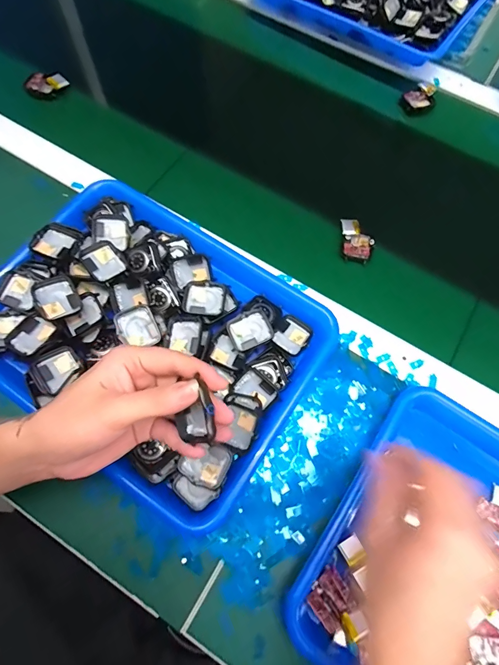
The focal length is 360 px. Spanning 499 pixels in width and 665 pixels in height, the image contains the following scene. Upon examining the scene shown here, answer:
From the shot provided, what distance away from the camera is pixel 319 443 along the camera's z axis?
35.6 centimetres

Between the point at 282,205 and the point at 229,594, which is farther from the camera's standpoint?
the point at 282,205

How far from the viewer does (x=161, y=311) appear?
37.2 cm

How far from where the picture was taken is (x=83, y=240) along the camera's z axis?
38.3 cm

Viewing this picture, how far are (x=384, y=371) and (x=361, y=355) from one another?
29mm

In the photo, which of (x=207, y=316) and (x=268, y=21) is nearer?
(x=207, y=316)

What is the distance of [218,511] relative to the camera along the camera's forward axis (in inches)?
12.21

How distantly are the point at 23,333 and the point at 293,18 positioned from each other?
2.049 feet

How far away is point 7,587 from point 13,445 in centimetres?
12.8

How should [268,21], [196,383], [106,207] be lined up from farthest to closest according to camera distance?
[268,21] → [106,207] → [196,383]

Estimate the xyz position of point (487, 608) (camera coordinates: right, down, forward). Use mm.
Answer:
(192, 222, 289)

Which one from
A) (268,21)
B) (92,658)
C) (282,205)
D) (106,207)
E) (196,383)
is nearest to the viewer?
(196,383)

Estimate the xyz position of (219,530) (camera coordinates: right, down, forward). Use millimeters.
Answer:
(-27, 180, 326)

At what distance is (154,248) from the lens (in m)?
0.373

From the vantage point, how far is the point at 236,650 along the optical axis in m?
0.301

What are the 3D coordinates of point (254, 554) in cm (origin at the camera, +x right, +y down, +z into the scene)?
(0.5, 20.0, 32.2)

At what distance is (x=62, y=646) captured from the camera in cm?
26.9

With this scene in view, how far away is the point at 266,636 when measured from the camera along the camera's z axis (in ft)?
0.994

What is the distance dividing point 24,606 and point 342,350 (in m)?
0.352

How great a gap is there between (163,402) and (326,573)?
8.56 inches

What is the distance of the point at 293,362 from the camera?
0.371 meters

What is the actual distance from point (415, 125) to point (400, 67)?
0.317 feet

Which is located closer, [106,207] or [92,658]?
[92,658]
